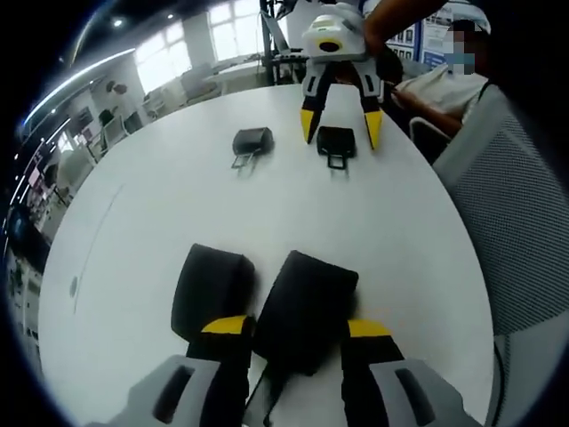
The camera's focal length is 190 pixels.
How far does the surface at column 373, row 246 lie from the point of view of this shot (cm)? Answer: 15.2 cm
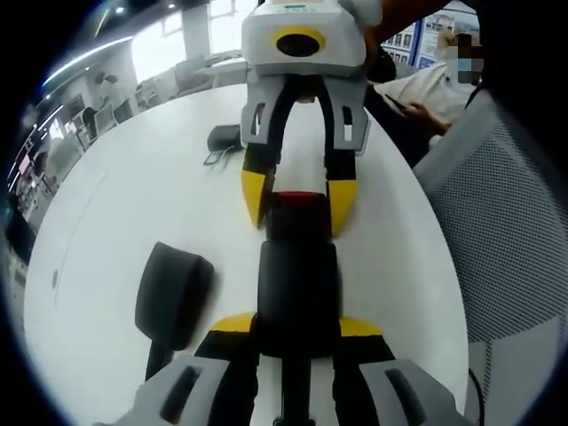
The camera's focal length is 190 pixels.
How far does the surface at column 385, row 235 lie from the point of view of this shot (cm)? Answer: 16.3 cm
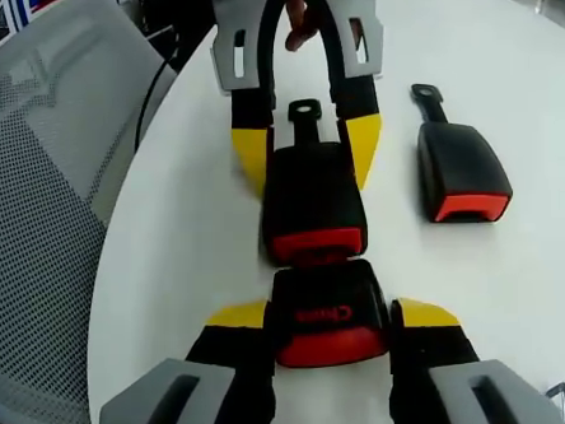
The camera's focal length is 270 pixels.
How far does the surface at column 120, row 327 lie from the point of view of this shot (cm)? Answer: 13.9 cm
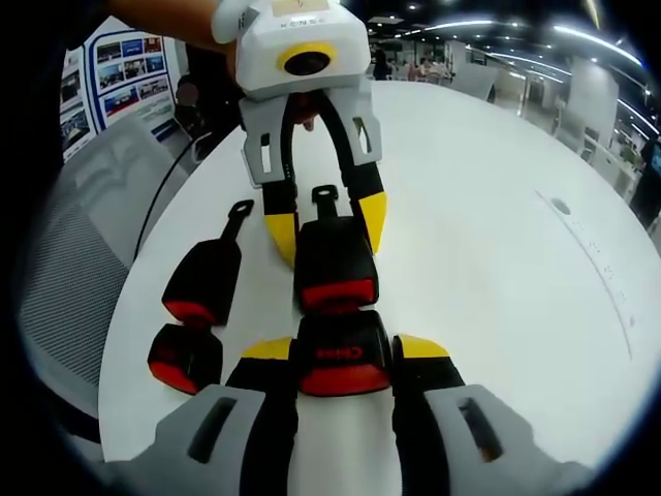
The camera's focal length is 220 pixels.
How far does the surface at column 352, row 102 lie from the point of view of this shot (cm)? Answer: 12.7 cm
